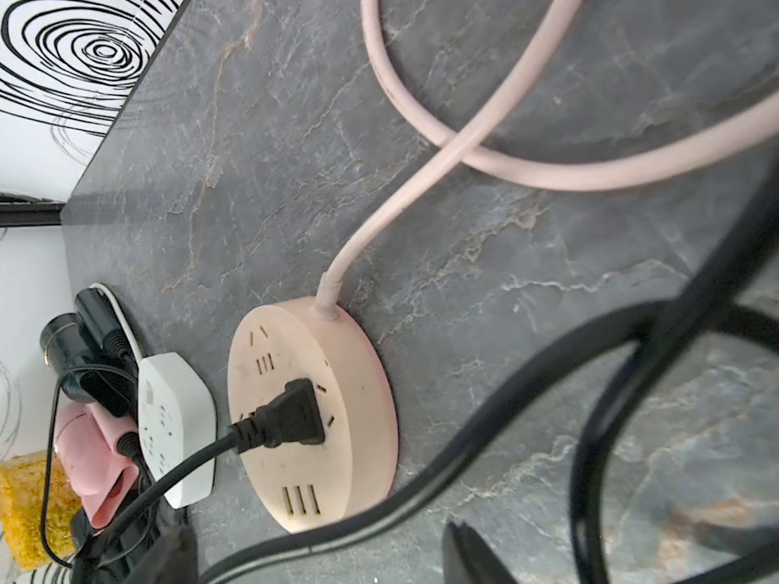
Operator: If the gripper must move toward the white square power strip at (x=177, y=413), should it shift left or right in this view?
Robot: left
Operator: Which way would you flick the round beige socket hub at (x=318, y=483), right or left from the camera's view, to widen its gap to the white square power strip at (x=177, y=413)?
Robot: right
